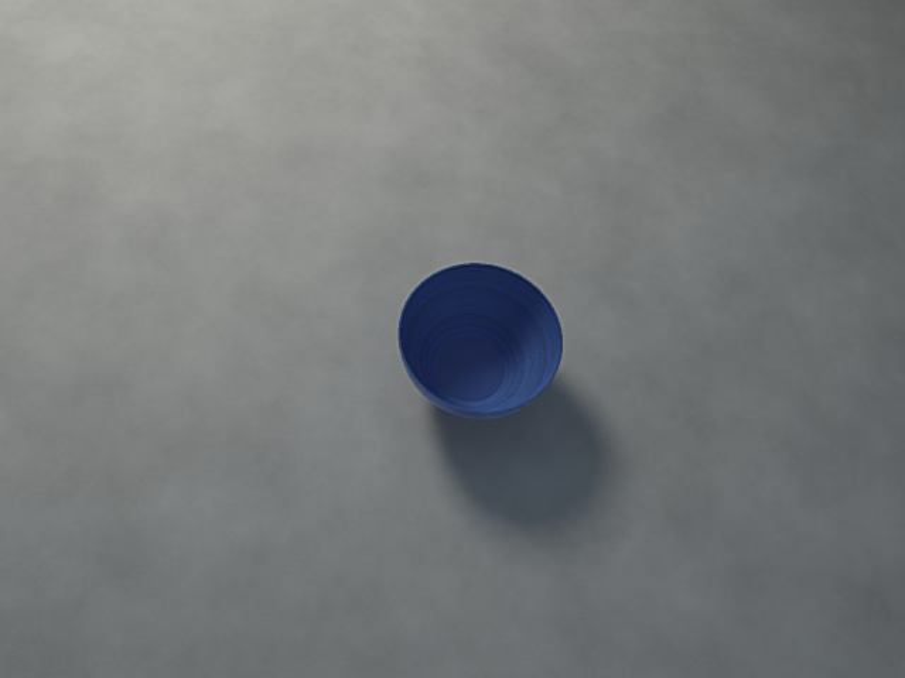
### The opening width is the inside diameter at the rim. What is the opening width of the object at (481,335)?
93 mm

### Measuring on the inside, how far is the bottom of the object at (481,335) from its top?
50 mm

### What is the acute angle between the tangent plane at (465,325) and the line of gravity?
41 deg

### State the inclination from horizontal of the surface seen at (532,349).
59 deg

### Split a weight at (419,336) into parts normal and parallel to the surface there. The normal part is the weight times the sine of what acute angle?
33 deg

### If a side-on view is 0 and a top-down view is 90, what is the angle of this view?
64 deg

